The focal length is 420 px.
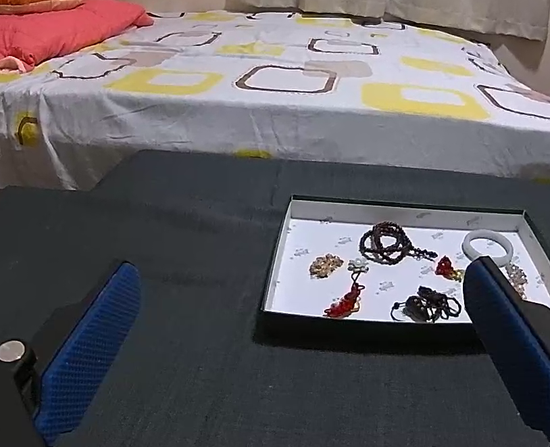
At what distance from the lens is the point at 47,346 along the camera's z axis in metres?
0.078

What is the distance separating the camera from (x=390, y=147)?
722 millimetres

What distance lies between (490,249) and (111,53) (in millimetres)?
1167

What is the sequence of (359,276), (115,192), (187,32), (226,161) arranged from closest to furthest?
(359,276)
(115,192)
(226,161)
(187,32)

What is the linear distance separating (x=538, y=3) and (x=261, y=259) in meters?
2.067

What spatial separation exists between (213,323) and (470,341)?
24.9 cm

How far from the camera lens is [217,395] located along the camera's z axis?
33.3cm

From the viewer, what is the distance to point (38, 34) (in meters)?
1.073

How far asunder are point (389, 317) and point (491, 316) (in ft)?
1.079

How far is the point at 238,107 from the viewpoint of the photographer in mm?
757

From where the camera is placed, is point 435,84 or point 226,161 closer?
point 226,161

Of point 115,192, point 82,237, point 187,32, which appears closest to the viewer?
point 82,237

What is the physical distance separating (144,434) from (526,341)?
30.8 cm

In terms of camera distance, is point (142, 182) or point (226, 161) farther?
point (226, 161)

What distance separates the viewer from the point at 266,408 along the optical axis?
32.5 centimetres

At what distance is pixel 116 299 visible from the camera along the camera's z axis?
3.97 inches

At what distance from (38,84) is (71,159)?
9.11 inches

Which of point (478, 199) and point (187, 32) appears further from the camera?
point (187, 32)

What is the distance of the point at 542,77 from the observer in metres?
1.849

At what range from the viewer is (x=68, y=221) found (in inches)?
20.59

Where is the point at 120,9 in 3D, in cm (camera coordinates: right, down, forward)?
(-65.8, -84.9, 147.2)

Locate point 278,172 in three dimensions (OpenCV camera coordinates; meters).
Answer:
(0.006, -0.086, 0.699)

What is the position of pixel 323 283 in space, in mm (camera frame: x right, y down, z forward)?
(52, 66, 452)
